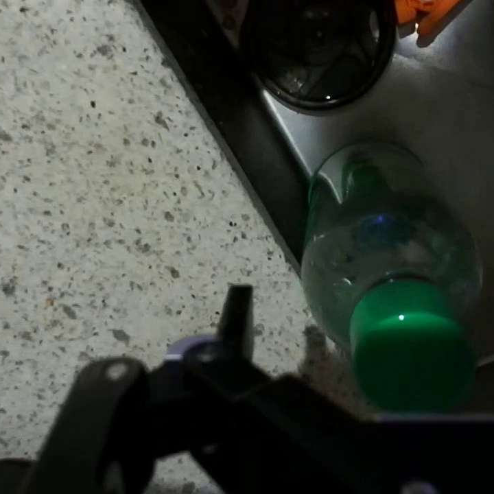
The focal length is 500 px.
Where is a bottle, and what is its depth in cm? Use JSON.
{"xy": [390, 265], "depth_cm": 19.8}
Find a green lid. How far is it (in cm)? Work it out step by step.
Location: (412, 350)
Opposite edges: (352, 351), (467, 341)
Apparent size = sqrt((467 - 352)^2 + (351 - 341)^2) = 115 px
True size: about 3.7 cm
Depth = focal length * true size / apparent size = 500 * 3.7 / 115 = 16.1 cm
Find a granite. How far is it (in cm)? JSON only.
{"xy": [61, 232], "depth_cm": 27.2}
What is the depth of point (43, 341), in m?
0.300
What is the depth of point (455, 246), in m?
0.214
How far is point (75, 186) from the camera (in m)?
0.261
